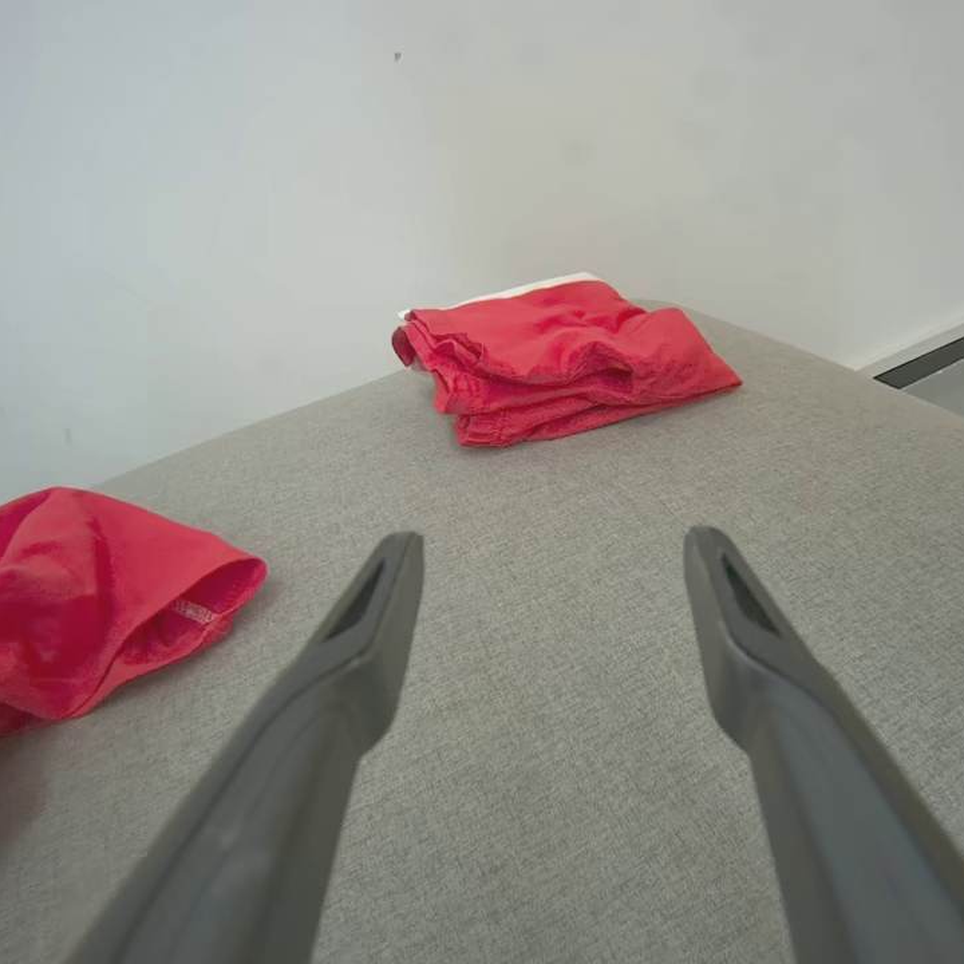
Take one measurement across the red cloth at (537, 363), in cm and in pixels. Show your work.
Actual span ≈ 14.1 cm
Edge pixels: (435, 382), (700, 335)
Span in pixels = sqrt((700 - 435)^2 + (382 - 335)^2) = 269 px
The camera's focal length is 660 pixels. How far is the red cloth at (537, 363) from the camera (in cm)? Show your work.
Depth = focal length * actual span / span in pixels = 660 * 14.1 / 269 = 34.6 cm
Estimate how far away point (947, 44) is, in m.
0.745
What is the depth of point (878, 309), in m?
0.877
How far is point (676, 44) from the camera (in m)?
0.623
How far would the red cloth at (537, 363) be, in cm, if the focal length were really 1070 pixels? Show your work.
Depth = focal length * actual span / span in pixels = 1070 * 14.1 / 269 = 56.1 cm
